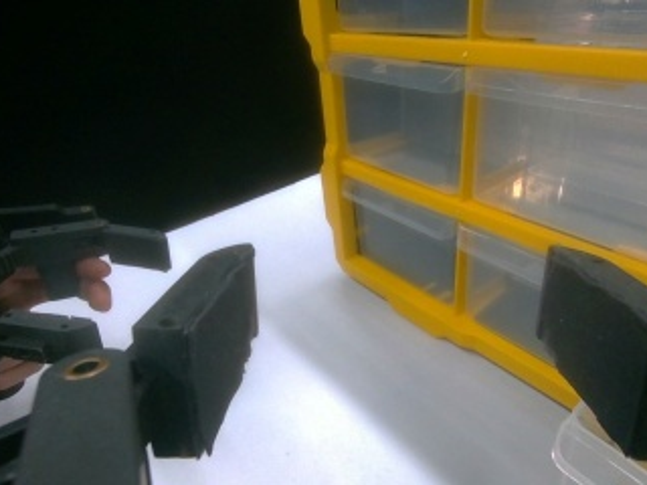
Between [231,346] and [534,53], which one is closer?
[231,346]

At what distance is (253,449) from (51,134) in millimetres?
379

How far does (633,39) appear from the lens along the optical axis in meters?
0.172

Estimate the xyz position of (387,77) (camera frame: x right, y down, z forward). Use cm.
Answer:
(4.1, -10.4, 27.4)

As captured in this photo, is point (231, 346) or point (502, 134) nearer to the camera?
point (231, 346)

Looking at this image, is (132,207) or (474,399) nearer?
(474,399)

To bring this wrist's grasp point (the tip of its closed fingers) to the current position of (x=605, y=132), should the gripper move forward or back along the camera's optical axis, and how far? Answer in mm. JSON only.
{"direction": "forward", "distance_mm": 85}

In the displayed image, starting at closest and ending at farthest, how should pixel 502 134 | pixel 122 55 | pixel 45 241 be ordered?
1. pixel 502 134
2. pixel 45 241
3. pixel 122 55

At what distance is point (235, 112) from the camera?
556mm

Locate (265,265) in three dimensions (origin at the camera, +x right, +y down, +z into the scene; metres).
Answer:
(-0.057, 0.024, 0.454)

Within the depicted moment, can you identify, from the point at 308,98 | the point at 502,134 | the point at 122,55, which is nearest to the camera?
the point at 502,134

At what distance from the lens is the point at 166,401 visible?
2.75 inches

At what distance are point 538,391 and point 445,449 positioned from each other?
7.9 centimetres

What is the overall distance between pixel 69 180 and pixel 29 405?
0.245 m

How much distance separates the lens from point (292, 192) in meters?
0.592

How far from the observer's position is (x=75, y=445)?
52mm

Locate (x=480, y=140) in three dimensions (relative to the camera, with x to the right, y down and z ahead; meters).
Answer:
(0.093, -0.060, 0.252)

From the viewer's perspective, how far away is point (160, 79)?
49.7 cm

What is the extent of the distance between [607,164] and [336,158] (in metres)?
0.204

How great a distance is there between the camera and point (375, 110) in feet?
1.043

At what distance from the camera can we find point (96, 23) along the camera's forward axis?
451mm

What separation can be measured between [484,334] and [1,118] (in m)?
0.477

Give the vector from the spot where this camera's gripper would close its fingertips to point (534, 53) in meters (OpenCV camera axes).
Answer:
(0.082, -0.096, 0.088)

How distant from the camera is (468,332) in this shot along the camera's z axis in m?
0.310

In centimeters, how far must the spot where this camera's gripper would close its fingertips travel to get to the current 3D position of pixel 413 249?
23.9

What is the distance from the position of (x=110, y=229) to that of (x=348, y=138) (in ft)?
0.605

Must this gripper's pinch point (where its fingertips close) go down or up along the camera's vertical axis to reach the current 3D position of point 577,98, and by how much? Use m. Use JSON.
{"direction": "up", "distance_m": 0.072}
